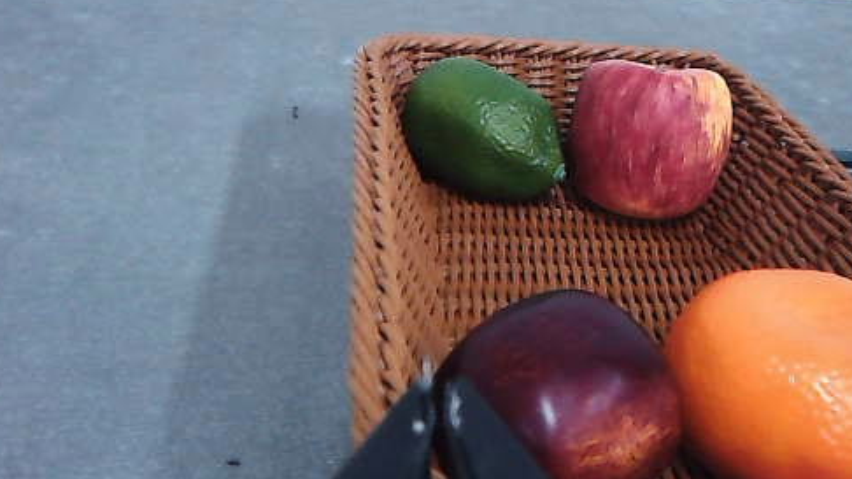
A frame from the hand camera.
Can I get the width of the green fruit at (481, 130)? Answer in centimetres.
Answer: about 5.6 cm
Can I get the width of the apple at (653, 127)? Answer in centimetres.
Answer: about 6.8 cm
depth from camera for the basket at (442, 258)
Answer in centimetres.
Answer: about 33.5 cm
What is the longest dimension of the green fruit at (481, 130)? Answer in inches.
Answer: about 3.2 in
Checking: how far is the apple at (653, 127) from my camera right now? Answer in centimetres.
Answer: about 33.5 cm
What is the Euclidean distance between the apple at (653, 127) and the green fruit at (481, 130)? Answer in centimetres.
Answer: about 7.3 cm
